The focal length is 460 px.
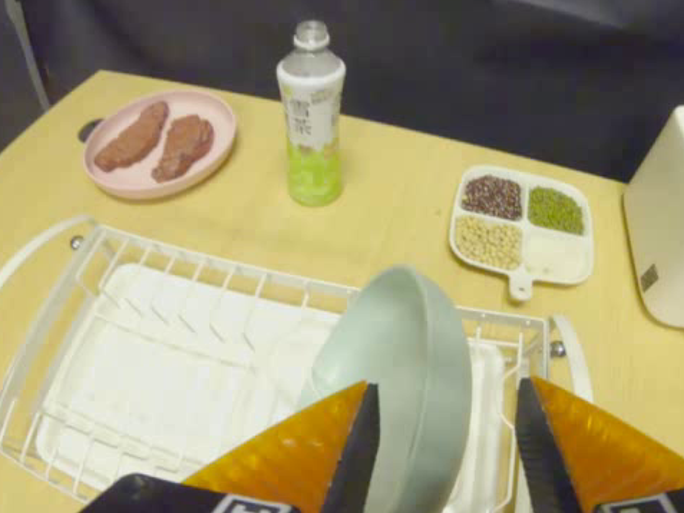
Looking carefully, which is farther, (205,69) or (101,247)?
(205,69)

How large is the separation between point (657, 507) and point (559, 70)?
60.5cm

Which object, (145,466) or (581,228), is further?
(581,228)

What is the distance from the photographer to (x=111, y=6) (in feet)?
2.033

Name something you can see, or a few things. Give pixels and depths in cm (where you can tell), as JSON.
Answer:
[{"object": "clear bottle", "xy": [311, 113]}, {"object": "pale grey-green plate", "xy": [400, 396]}, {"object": "white wire dish rack", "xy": [95, 353]}, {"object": "pink plate", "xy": [159, 141], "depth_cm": 57.2}]

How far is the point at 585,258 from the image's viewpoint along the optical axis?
43.8 centimetres

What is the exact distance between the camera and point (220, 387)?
357 mm

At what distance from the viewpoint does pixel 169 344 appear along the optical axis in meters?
0.383

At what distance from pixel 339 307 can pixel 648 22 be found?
1.730 ft

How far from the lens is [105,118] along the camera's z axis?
634 millimetres

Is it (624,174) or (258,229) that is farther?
(624,174)

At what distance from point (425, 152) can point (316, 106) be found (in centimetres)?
22.6

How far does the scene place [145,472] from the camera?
0.987 ft

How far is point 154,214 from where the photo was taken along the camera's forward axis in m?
0.494

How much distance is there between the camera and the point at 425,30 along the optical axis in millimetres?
531

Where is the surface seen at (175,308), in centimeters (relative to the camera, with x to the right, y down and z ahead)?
(-15.5, 5.7, 40.5)

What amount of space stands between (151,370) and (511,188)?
0.444 metres

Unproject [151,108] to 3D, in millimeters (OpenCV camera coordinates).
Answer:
(-292, -232, 604)
